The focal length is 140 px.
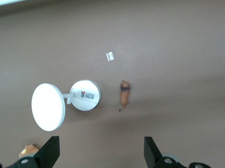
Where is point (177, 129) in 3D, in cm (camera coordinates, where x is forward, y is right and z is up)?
(55.7, 25.2, -17.7)

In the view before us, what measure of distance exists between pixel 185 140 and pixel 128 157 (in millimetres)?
236

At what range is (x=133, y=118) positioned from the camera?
0.570 metres

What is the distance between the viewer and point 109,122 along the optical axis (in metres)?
0.580

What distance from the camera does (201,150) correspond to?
0.555m

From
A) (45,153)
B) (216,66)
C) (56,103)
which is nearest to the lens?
(45,153)

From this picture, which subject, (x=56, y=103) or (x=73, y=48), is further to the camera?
(x=73, y=48)

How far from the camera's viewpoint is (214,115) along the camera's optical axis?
1.774 ft

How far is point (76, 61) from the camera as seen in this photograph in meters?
0.573

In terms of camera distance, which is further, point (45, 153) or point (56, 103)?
point (56, 103)

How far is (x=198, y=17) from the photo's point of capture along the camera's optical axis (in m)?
0.520

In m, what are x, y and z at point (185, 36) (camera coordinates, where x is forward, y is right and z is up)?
(0.529, 0.267, 0.174)

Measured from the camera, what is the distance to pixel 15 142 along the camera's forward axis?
0.626 m

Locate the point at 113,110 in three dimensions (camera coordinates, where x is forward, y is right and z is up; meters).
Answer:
(0.575, 0.004, -0.108)

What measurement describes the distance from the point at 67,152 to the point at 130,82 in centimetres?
39.9

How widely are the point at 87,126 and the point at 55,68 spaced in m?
0.274

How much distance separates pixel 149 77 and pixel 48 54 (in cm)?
41.4

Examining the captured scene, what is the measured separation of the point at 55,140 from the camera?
0.137 m

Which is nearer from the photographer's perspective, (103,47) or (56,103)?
(56,103)

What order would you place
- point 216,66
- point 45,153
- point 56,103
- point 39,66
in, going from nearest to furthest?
point 45,153, point 56,103, point 216,66, point 39,66

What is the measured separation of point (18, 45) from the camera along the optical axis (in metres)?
0.590

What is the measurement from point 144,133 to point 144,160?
0.113 metres

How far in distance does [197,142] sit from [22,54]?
78.8 centimetres
